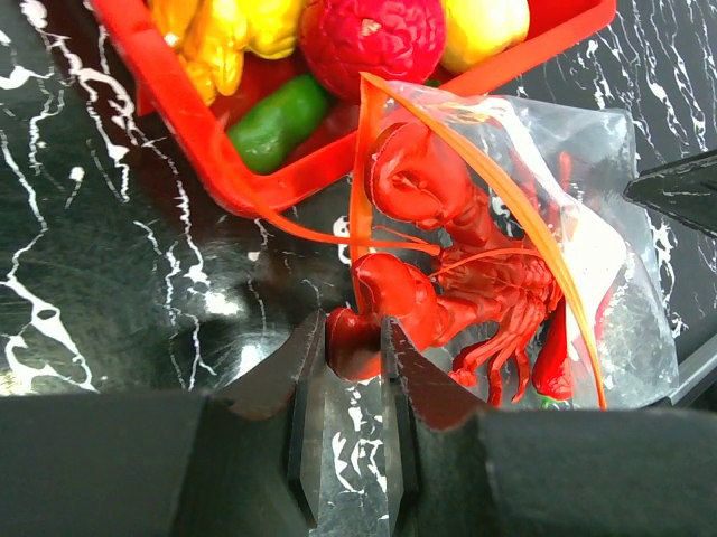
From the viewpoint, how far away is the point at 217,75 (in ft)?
0.626

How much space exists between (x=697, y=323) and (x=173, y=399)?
536mm

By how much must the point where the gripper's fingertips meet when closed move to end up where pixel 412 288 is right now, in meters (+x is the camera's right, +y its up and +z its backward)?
(0.021, 0.014, -0.006)

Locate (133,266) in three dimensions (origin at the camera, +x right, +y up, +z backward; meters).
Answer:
(-0.109, 0.003, -0.210)

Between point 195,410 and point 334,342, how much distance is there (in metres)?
0.102

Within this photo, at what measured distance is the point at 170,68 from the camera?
0.150 meters

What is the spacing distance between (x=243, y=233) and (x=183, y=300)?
0.047 metres

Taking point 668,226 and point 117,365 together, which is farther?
point 668,226

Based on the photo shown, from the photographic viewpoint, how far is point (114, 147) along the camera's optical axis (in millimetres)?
210

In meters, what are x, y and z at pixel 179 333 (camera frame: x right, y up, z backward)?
(-0.090, -0.031, -0.217)

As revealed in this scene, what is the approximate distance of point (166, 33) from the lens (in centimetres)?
19.2

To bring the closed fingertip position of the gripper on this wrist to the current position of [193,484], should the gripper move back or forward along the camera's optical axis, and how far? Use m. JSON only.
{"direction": "back", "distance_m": 0.110}

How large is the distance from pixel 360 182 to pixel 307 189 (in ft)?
0.076

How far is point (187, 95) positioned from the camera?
152 millimetres

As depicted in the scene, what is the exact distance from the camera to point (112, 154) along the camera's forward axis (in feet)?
0.688

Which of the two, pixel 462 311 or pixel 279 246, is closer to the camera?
pixel 462 311

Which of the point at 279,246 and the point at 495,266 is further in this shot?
the point at 279,246

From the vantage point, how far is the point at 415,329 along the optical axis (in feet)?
0.520

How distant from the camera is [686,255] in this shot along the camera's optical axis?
17.17 inches

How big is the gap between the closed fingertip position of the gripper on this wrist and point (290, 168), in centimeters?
6.6

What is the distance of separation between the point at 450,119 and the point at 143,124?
15.2 cm

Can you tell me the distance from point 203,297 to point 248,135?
84mm

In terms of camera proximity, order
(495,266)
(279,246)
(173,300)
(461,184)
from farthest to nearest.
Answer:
(279,246) > (173,300) > (495,266) > (461,184)

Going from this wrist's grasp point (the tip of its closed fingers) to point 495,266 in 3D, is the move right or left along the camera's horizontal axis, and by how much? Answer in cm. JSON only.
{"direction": "right", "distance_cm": 6.2}

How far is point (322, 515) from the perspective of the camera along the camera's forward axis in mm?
242

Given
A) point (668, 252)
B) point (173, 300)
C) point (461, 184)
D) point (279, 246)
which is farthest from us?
point (668, 252)

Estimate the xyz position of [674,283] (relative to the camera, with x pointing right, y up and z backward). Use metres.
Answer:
(0.308, -0.011, -0.423)
